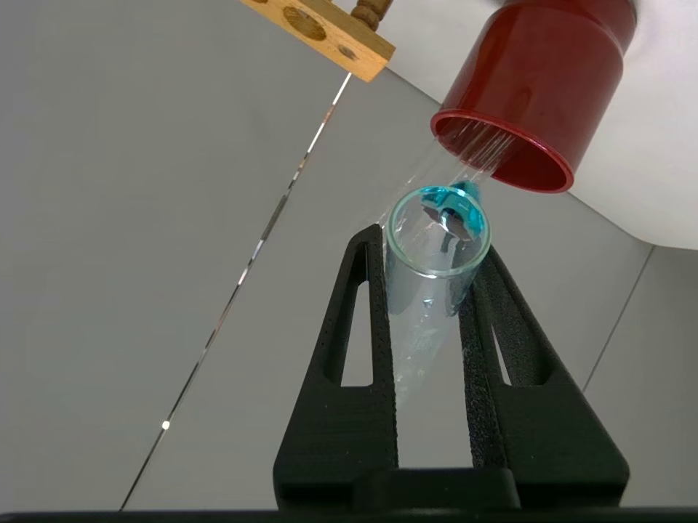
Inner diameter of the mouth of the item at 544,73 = 7.1 centimetres
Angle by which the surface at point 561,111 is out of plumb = 6 degrees
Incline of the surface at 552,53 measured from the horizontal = 87 degrees
